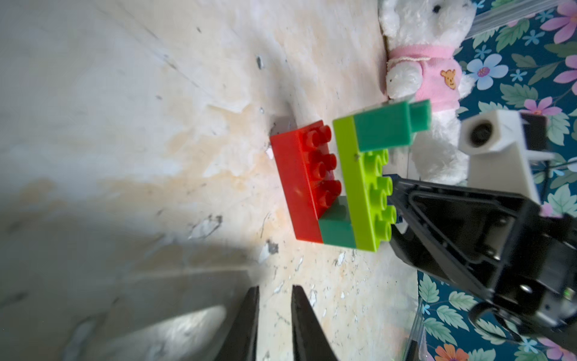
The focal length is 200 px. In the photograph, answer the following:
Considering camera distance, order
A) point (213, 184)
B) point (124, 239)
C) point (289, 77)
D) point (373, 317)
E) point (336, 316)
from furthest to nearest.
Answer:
1. point (373, 317)
2. point (336, 316)
3. point (289, 77)
4. point (213, 184)
5. point (124, 239)

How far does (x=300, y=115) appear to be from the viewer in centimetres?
14.0

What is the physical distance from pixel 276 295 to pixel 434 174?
1.029 feet

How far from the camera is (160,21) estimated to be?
0.072 m

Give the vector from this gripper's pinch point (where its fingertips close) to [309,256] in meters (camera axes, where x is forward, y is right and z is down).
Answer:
(0.047, 0.022, -0.001)

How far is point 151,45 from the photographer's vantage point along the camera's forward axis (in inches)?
2.75

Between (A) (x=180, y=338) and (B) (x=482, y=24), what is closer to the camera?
(A) (x=180, y=338)

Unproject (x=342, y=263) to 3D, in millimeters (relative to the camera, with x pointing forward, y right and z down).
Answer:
(183, 58, 70)

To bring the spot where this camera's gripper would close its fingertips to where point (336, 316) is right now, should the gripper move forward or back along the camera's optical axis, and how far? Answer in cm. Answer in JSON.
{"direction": "forward", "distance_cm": 7.4}

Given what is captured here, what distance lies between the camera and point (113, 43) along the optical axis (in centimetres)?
6.2

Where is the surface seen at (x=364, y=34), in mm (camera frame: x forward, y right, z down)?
(270, 115, -185)

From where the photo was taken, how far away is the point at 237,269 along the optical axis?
0.094m

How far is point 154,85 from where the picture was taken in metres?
0.070

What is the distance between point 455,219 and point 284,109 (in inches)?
5.96

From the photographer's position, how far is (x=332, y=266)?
168 mm

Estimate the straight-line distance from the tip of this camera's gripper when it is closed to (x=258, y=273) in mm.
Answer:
15

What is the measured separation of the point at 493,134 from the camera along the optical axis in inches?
5.99

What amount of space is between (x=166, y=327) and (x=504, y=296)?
0.181m

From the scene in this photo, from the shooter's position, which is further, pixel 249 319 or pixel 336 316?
pixel 336 316

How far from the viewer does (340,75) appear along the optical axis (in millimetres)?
199

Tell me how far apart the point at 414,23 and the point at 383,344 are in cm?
45.0

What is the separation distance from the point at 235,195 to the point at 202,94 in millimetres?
43

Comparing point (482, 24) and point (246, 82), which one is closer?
point (246, 82)

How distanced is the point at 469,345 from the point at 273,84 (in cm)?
82.6

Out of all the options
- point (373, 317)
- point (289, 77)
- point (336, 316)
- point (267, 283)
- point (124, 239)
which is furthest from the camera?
point (373, 317)

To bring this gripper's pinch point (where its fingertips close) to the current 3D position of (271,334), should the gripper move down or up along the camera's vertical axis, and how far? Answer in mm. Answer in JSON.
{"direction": "down", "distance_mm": 27}

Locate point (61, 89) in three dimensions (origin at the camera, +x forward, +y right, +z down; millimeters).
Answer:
(53, -57, -23)
